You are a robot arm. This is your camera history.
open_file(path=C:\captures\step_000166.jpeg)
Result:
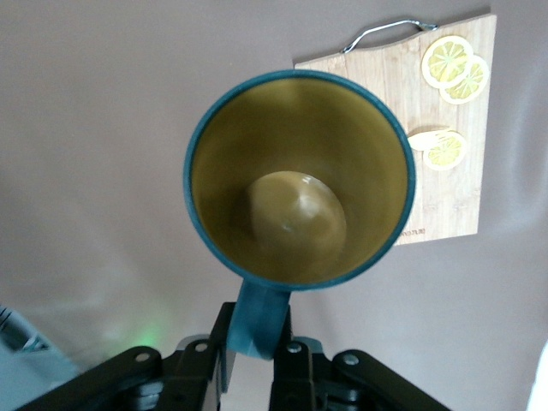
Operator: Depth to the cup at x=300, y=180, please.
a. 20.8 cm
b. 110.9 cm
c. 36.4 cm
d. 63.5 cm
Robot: a
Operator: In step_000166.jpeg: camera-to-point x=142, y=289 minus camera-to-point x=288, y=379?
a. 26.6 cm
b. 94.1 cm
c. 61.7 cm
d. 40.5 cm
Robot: c
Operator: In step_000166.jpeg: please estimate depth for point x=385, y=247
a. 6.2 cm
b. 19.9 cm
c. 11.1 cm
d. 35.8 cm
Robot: c
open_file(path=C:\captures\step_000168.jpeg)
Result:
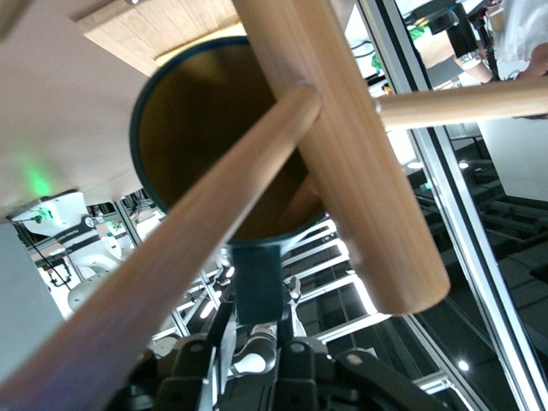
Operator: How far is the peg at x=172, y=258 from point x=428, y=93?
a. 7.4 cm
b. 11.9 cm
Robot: a
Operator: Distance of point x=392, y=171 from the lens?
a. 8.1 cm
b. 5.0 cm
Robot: a
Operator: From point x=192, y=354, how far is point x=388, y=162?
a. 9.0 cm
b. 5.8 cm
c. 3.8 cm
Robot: a
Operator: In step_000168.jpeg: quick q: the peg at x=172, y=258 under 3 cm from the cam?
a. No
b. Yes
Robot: a
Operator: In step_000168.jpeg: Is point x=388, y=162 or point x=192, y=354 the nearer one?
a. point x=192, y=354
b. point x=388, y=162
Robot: b
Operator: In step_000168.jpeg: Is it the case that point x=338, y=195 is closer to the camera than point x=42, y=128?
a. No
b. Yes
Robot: b
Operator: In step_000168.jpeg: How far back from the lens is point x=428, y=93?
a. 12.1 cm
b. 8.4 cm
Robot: b
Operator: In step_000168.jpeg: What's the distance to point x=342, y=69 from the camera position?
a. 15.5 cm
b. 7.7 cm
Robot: b
